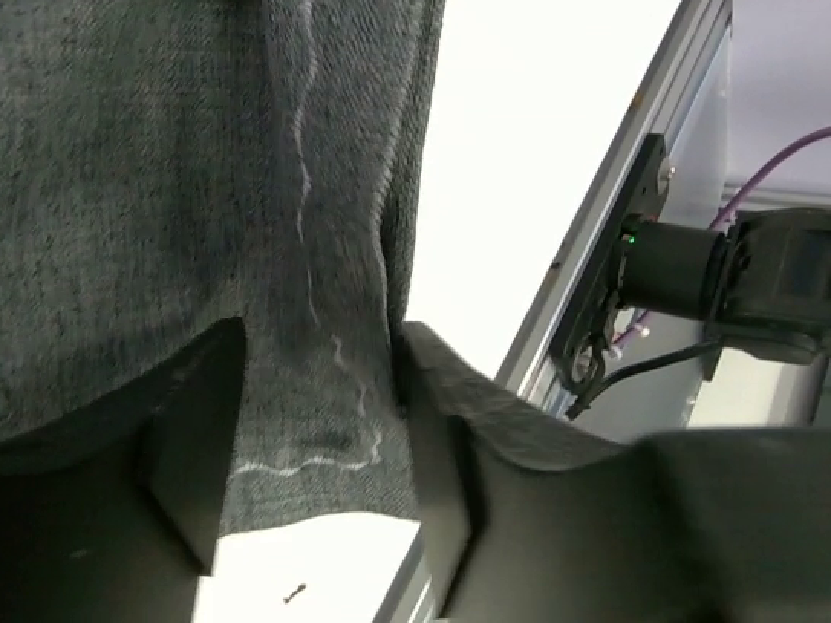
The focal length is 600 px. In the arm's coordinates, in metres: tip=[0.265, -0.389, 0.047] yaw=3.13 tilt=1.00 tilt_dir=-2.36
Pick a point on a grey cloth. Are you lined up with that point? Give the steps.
Grey cloth: pixel (143, 103)
Spot straight below the gripper: (321, 329)
Offset right in the picture ≈ -0.026 m
Offset up in the picture ≈ 0.055 m
Picture right, in the arm's axes = (cos(yaw), sin(yaw)) = (cos(3.13), sin(3.13)) = (-1.000, 0.012)
Picture up, in the arm's axes = (-sin(yaw), cos(yaw)) = (-0.012, -1.000)
Move = offset right * picture right + offset up * picture up = -0.026 * (-1.000, 0.012) + 0.055 * (-0.012, -1.000) = (0.025, -0.055) m
Target = tip + move = (0.265, -0.389) + (0.025, -0.055) = (0.290, -0.444) m
Distance to move = sqrt(0.025^2 + (-0.055)^2) = 0.060 m
Lined up (within 0.02 m)? 0.060 >= 0.02, so no
